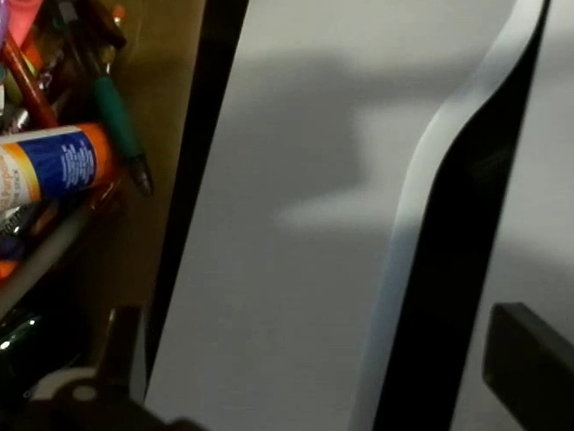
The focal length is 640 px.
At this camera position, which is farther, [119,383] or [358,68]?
[358,68]

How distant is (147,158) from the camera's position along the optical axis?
266 millimetres

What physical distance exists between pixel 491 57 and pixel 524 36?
13 mm

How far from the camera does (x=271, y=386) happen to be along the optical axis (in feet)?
0.654

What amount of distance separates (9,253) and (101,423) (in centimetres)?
16.6

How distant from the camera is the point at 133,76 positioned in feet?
0.918

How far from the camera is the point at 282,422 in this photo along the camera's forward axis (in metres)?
0.193

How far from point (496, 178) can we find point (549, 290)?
3.6 cm

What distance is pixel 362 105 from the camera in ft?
0.688

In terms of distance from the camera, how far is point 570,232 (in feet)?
0.584

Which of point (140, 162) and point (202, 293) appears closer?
point (202, 293)

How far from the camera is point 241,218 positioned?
0.741 ft

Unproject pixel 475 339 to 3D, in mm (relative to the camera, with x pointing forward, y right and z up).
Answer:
(182, 51, -34)

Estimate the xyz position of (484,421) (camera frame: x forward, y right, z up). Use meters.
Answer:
(0.175, 0.051, -0.055)

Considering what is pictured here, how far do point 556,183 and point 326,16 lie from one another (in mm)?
95

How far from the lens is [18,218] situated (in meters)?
0.241

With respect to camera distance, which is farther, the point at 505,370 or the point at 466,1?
the point at 466,1

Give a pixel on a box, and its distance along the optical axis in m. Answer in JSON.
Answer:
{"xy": [160, 96], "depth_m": 0.271}
